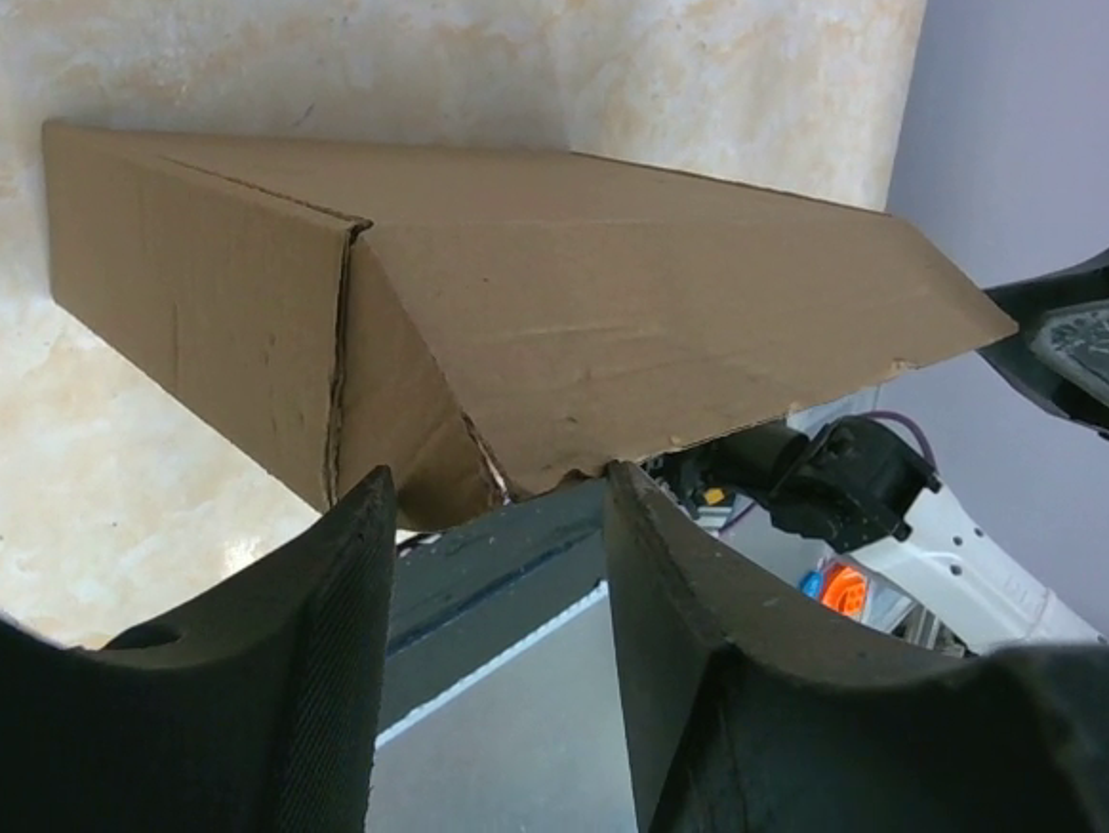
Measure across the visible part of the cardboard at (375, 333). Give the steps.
Physical size ≈ 25.3 cm
Opposite edges: (77, 315), (914, 366)
Apparent size = √((914 - 77)² + (366 - 315)²) = 839 px
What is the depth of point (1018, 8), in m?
0.675
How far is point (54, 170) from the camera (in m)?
0.266
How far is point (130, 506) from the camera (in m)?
0.337
